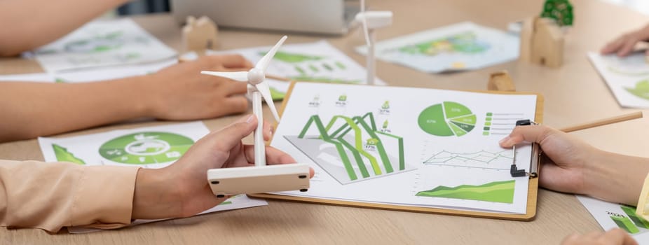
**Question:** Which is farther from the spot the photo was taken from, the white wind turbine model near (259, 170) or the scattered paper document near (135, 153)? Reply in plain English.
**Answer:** The scattered paper document.

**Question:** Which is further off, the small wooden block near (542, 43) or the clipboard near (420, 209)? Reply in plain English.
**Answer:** The small wooden block is further away.

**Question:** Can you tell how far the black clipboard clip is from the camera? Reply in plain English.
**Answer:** That's 1123 millimeters.

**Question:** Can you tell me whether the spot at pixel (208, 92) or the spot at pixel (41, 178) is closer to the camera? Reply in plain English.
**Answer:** It's the spot at pixel (41, 178).

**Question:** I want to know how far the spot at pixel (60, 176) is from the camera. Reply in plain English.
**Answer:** That's 1077 millimeters.

